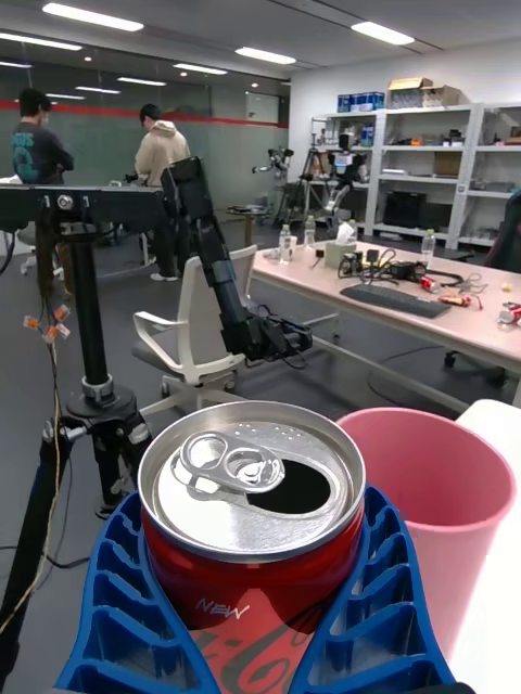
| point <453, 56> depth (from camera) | 6.05 metres. |
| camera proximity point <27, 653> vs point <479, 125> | Point <27, 653>. |
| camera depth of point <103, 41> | 5.92 metres. |
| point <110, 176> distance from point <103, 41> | 1.76 metres. |
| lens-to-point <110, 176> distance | 6.51 metres. |
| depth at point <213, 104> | 7.06 metres. |
